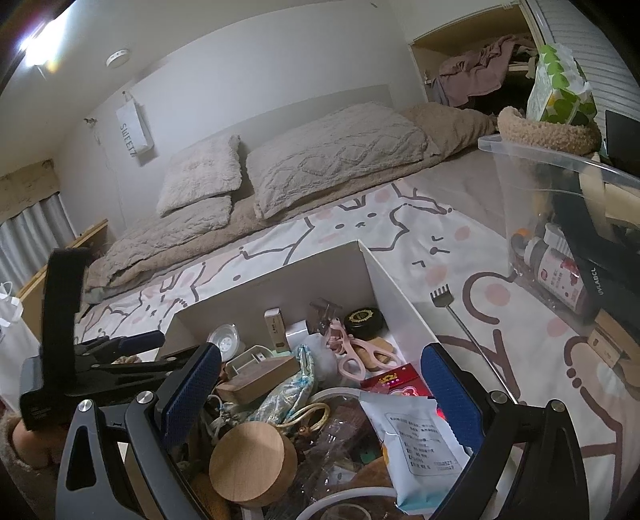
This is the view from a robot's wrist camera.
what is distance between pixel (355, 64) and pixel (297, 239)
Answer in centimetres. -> Just about 102.7 cm.
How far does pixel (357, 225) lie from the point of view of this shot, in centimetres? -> Maybe 56.5 cm.
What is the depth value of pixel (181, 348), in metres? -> It's 0.266 m away.
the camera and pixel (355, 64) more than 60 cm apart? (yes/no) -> Yes
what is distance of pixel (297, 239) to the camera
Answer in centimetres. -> Around 60.2 cm.
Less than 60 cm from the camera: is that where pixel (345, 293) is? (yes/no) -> Yes
